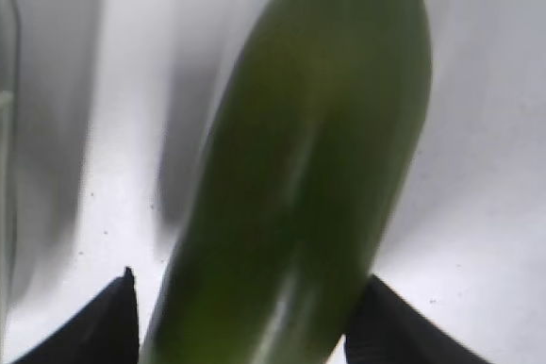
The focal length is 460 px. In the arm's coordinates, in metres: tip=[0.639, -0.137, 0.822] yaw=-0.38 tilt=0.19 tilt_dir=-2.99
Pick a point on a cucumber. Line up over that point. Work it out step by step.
Cucumber: at (301, 189)
Where the gripper would land: (242, 306)
Gap right in the image ~ 0.013 m
Gap up in the image ~ 0.038 m
Image right, in the arm's axes = (cos(yaw), sin(yaw)) = (cos(-0.38), sin(-0.38)) = (0.929, -0.371)
Image up, in the arm's axes = (-sin(yaw), cos(yaw)) = (0.371, 0.929)
Move = gap right * image right + gap up * image up = 0.013 * (0.929, -0.371) + 0.038 * (0.371, 0.929) = (0.026, 0.030) m
Goal = tip + move = (0.639, -0.137) + (0.026, 0.030) = (0.665, -0.107) m
Distance to move = sqrt(0.026**2 + 0.030**2) = 0.040 m
Lined up to begin with (within 0.02 m)? 0.040 >= 0.02, so no
